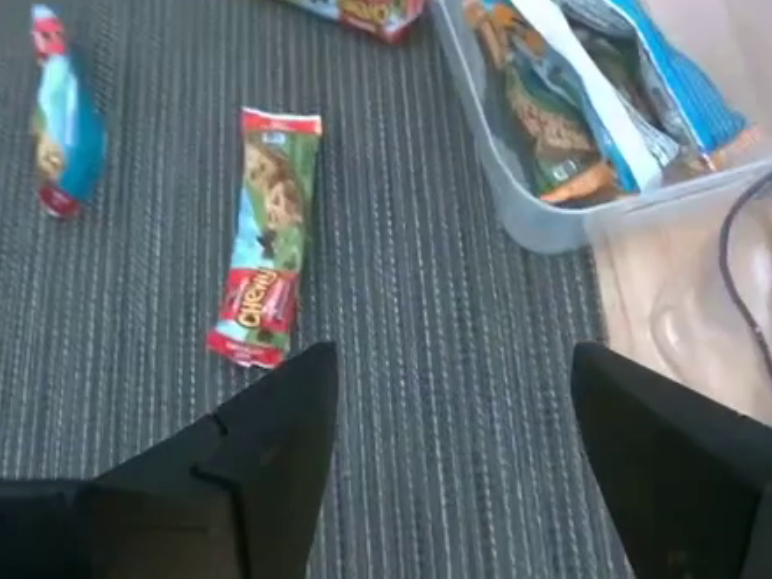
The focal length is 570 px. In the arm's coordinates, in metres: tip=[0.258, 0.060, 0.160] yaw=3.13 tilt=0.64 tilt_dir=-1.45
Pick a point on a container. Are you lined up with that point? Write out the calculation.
Container: pixel (737, 14)
Spot straight below the gripper: (461, 401)
Offset right in the image ≈ 0.163 m
Offset up in the image ≈ 0.214 m
Image right, in the arm's axes = (cos(yaw), sin(yaw)) = (cos(3.13), sin(3.13)) = (-1.000, 0.012)
Image up, in the arm's axes = (-sin(yaw), cos(yaw)) = (-0.012, -1.000)
Move = offset right × image right + offset up × image up = 0.163 × (-1.000, 0.012) + 0.214 × (-0.012, -1.000) = (-0.166, -0.212) m
New position = tip + move = (0.258, 0.060) + (-0.166, -0.212) = (0.092, -0.152) m
Length of the move = √((-0.166)² + (-0.212)²) = 0.269 m
Lined up (within 0.02 m)? 0.269 ≥ 0.02, so no
